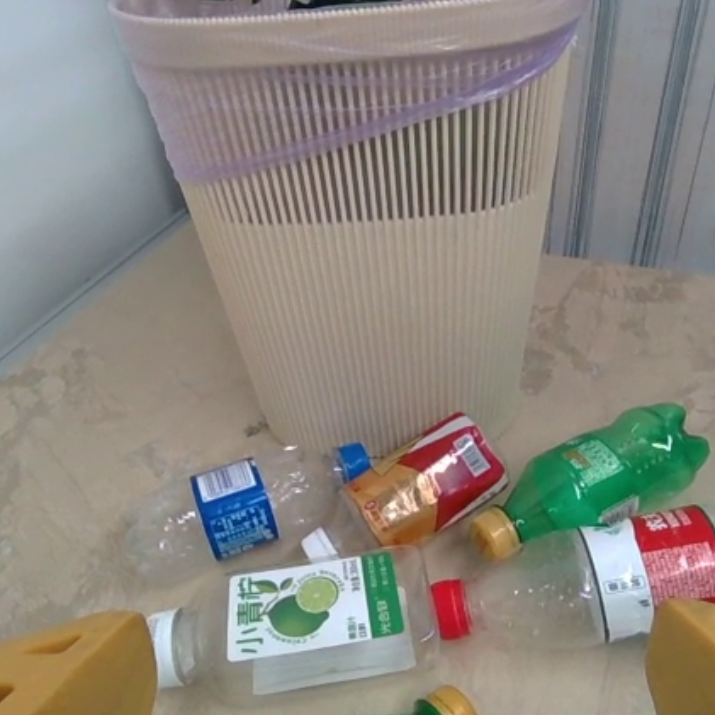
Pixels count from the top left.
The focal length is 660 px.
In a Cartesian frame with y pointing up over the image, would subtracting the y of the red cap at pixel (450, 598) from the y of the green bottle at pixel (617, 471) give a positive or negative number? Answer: positive
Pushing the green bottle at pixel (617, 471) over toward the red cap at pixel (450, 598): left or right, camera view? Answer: left
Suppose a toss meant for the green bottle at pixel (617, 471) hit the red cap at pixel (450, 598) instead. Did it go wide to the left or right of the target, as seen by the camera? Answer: left
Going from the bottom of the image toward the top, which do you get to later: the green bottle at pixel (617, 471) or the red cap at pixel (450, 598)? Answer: the green bottle
